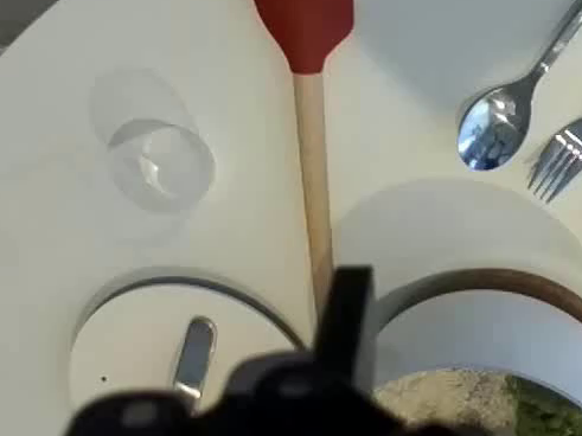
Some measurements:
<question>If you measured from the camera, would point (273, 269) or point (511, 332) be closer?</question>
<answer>point (511, 332)</answer>
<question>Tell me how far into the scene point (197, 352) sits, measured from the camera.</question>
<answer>~25.8 inches</answer>
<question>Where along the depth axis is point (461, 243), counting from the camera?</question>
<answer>~22.9 inches</answer>
